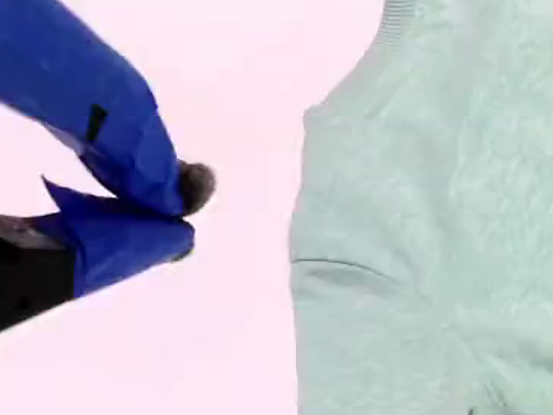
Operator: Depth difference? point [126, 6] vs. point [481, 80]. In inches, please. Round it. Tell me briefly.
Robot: Around 4 inches deeper.
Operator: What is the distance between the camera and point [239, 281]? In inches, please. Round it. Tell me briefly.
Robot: Looks like 9 inches.
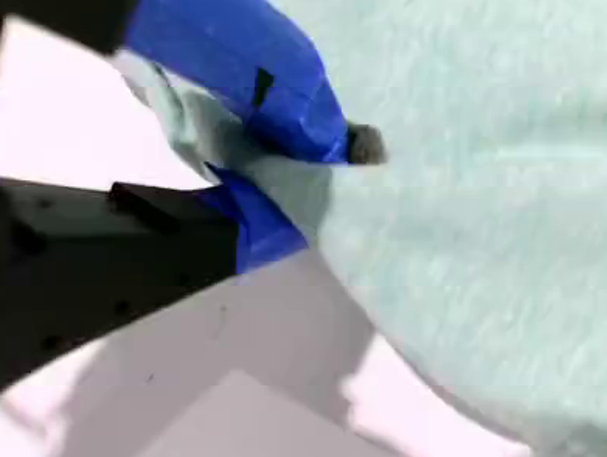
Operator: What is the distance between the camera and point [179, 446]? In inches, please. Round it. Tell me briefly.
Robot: Looks like 6 inches.
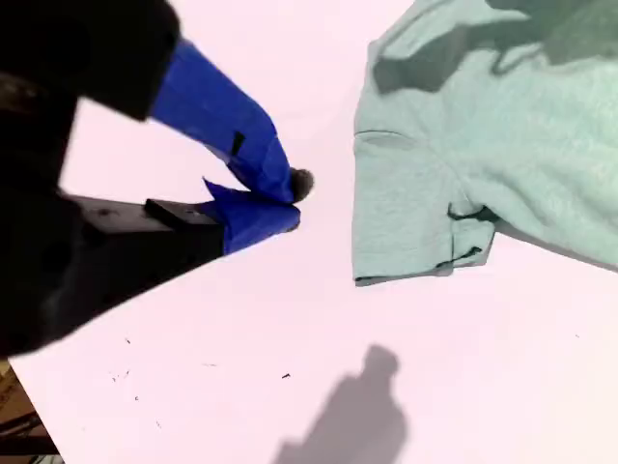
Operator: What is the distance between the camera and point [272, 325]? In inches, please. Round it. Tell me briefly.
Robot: Looks like 8 inches.
